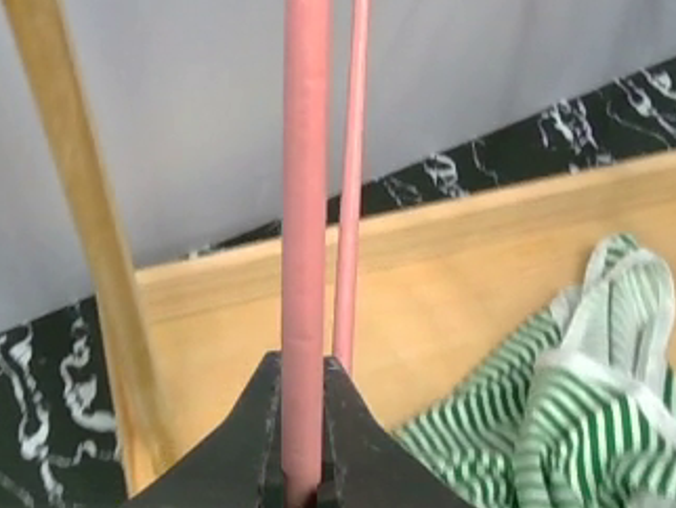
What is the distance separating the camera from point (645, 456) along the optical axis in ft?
1.478

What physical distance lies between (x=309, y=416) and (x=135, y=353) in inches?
12.92

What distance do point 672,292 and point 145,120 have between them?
15.71 inches

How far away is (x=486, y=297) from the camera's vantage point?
2.059ft

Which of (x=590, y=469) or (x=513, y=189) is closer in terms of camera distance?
(x=590, y=469)

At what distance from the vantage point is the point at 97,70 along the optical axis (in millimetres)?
488

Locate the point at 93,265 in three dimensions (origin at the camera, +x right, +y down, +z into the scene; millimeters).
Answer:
(-108, 5, 358)

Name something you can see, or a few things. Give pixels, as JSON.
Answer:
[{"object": "thin pink wire hanger", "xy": [311, 78]}]

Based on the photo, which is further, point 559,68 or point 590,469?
point 559,68

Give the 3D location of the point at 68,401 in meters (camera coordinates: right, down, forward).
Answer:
(-0.190, 0.104, 0.568)

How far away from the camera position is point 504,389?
55.4 cm

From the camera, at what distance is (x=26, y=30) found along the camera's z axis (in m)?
0.264

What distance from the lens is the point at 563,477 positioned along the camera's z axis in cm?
45.7

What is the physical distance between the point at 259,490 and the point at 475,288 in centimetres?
55.9

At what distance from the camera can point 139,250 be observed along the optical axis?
0.624 meters

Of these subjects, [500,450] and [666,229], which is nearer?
[500,450]

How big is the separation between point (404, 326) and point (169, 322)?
174 mm

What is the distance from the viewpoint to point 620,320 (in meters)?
0.595
